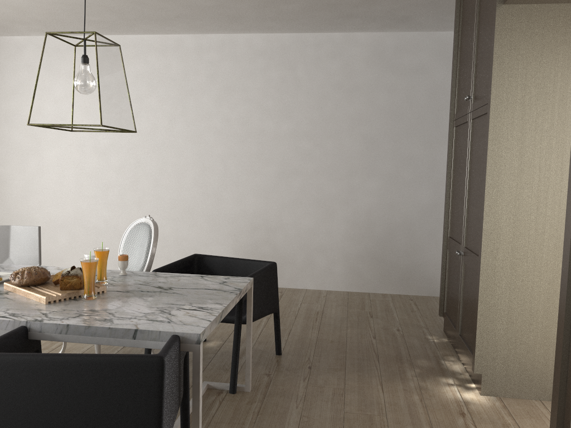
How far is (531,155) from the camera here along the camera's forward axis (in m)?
2.39

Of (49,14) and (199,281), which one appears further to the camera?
(49,14)

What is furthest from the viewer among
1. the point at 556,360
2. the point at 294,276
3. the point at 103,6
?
the point at 294,276

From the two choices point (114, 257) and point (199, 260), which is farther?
point (114, 257)

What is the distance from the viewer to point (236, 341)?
2.48 metres

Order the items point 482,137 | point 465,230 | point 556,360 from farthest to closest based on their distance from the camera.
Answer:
point 465,230 > point 482,137 > point 556,360

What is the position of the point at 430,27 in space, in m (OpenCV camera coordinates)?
(1.25, -1.60, 4.24)

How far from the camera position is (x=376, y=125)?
177 inches

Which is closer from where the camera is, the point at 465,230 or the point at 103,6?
the point at 465,230

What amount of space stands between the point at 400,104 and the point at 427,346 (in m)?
2.23

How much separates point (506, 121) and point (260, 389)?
1.81 meters

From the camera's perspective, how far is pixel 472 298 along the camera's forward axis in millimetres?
2735

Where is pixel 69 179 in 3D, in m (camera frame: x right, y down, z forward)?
(-2.16, -0.35, 4.94)

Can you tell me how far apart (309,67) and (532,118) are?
99.1 inches

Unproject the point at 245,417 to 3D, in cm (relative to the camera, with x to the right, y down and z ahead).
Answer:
(-18, 92, 223)

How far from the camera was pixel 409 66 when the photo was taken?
14.5 ft

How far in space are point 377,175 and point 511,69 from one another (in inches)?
86.4

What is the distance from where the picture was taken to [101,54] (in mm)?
1915

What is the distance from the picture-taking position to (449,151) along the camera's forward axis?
3.41 meters

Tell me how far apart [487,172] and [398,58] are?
2316 millimetres

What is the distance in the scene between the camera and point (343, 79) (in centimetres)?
450

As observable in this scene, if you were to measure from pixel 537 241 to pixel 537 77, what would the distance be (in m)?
0.79

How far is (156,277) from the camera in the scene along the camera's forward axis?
2409mm
